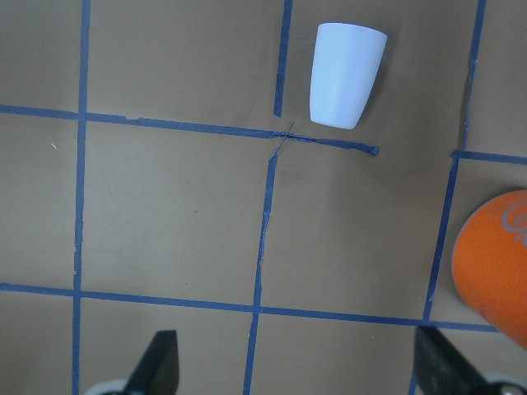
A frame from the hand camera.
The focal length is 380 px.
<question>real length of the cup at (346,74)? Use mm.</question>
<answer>109 millimeters.</answer>
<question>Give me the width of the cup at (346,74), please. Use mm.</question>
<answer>72 millimeters.</answer>
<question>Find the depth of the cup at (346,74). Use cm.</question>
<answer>41.5 centimeters.</answer>
